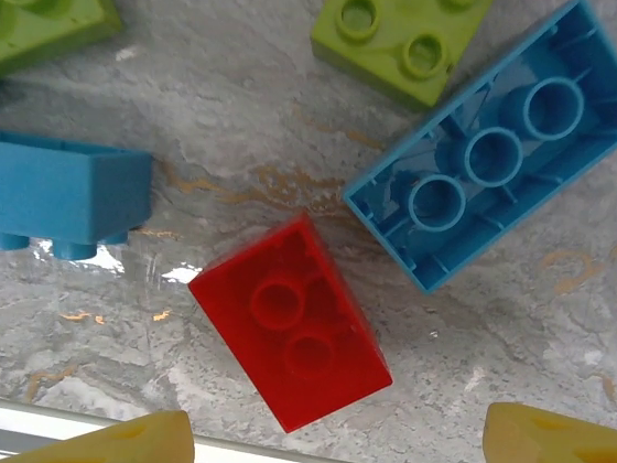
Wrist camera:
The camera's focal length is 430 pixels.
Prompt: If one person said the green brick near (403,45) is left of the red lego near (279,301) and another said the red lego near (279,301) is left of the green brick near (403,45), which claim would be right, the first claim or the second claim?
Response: the second claim

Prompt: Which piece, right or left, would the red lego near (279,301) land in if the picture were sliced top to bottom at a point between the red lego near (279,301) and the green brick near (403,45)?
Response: left

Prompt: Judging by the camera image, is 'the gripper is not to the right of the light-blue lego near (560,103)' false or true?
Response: true

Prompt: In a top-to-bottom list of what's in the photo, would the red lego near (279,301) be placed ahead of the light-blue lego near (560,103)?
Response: no

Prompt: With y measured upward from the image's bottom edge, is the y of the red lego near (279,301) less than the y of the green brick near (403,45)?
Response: yes

